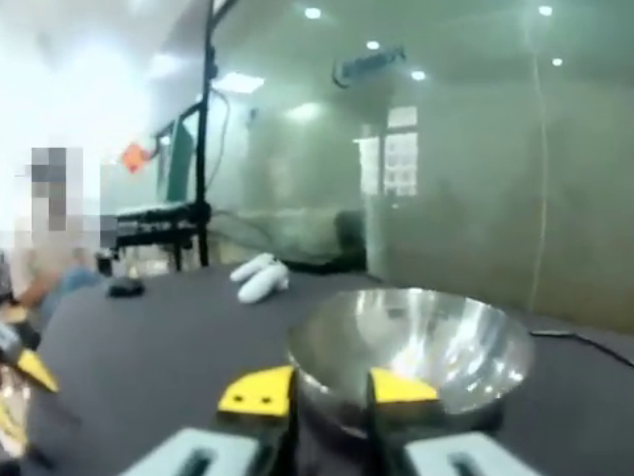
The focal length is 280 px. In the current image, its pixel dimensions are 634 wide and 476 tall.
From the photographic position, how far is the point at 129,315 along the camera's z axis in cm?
39.8

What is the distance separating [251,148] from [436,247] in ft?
2.70

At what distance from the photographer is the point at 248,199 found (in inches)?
44.32

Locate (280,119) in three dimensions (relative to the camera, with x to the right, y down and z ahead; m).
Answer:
(-0.130, -0.407, 0.885)

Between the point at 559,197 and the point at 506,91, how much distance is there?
0.21m

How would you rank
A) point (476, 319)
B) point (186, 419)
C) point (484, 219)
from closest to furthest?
point (186, 419)
point (476, 319)
point (484, 219)

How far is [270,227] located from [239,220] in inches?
10.03

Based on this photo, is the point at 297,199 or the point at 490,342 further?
the point at 297,199

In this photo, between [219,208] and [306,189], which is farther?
[219,208]

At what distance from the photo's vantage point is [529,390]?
199 mm

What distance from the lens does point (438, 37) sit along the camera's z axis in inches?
16.91

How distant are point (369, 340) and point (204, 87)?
2.007ft

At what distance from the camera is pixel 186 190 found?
2.788 ft

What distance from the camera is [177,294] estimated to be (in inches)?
20.24

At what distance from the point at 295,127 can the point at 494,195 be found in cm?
62.7

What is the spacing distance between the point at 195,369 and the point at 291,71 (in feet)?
2.90

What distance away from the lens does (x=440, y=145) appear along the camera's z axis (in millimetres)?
491

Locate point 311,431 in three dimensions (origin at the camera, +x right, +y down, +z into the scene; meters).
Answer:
(-0.007, 0.168, 0.198)

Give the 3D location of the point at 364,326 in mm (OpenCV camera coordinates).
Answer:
(47, 89, 266)

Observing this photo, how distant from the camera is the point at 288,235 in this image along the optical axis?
0.94 m

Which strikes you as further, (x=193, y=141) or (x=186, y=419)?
(x=193, y=141)

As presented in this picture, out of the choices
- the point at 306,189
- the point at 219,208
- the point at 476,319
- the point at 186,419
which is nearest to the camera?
the point at 186,419

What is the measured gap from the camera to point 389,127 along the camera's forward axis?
58.0 centimetres
